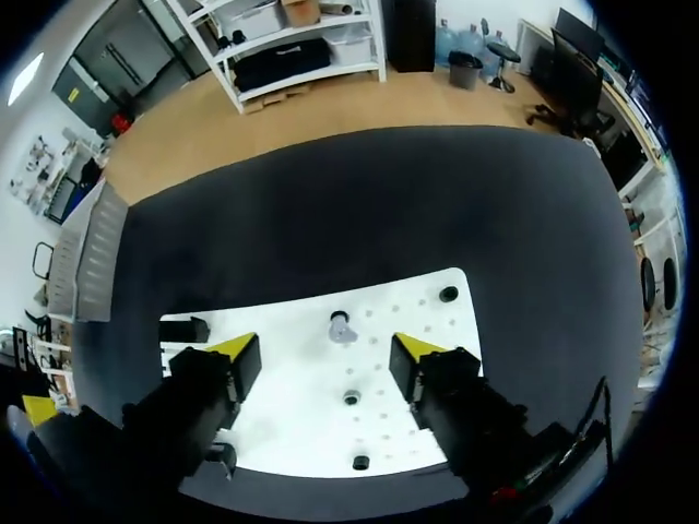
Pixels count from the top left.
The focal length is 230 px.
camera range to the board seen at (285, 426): 14.4 cm
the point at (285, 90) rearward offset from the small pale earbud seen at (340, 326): 130.9 cm
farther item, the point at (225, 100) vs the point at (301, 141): The point at (225, 100)
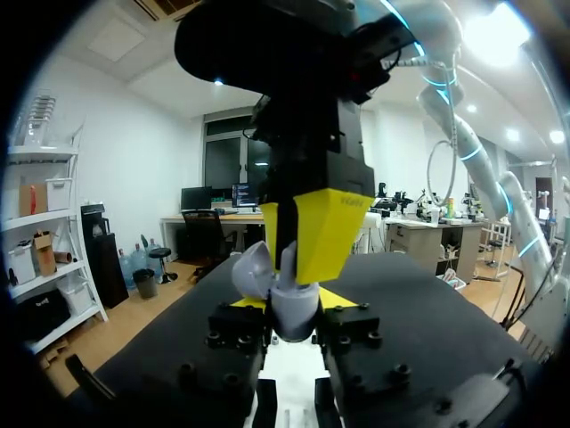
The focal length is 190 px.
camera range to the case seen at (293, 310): 8.1 cm
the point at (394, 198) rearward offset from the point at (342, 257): 155.6 cm
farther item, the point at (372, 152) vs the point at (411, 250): The point at (372, 152)
